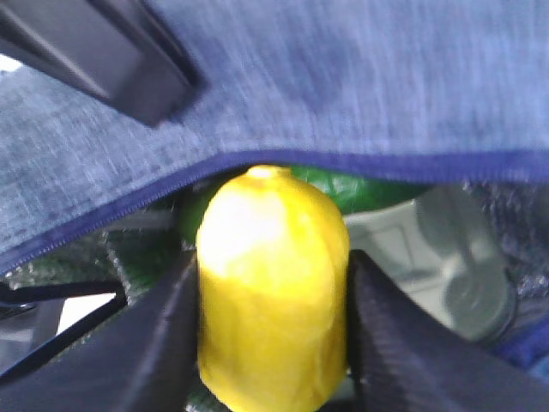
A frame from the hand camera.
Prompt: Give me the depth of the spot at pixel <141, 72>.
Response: By my estimate, the spot at pixel <141, 72> is 9.7 centimetres from the camera.

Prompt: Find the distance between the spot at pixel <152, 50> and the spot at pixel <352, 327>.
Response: Straight-line distance, the spot at pixel <152, 50> to the spot at pixel <352, 327>: 8.0 centimetres.

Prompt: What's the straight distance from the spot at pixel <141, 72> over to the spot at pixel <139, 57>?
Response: The spot at pixel <141, 72> and the spot at pixel <139, 57> sit about 0.3 centimetres from each other.

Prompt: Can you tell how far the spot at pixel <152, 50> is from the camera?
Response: The distance between the lens and the spot at pixel <152, 50> is 9.5 centimetres.

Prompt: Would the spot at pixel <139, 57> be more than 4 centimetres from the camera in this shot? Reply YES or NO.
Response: YES

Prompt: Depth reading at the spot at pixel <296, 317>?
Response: In this image, the depth of the spot at pixel <296, 317> is roughly 9.3 centimetres.

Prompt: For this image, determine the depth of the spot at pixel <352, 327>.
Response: The z-distance from the camera to the spot at pixel <352, 327> is 10.3 centimetres.

